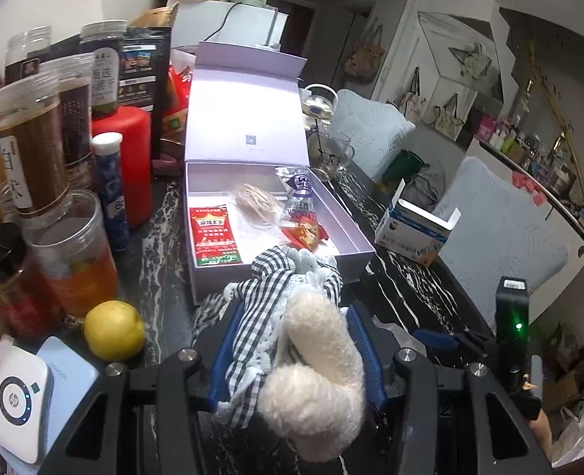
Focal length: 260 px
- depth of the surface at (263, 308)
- 98 mm
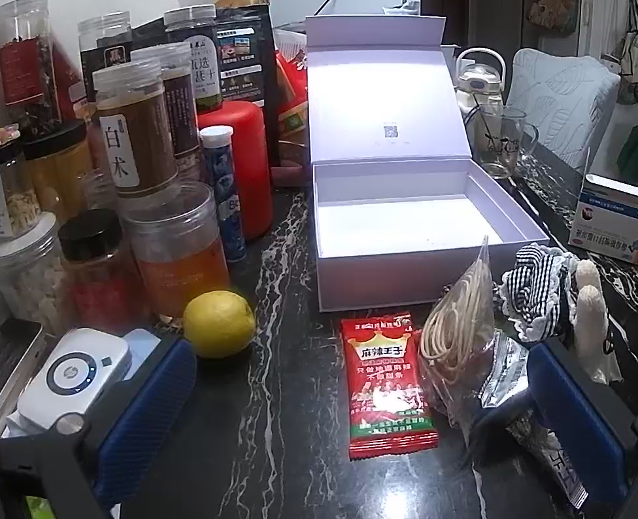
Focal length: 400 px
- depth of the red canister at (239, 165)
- 420 mm
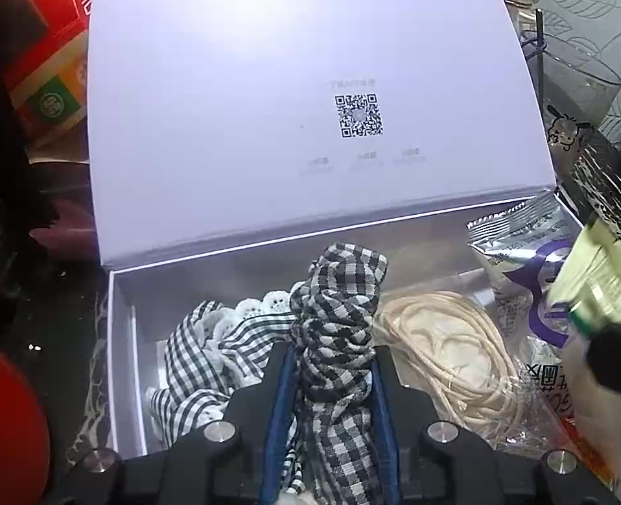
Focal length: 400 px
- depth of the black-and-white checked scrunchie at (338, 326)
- 111 mm
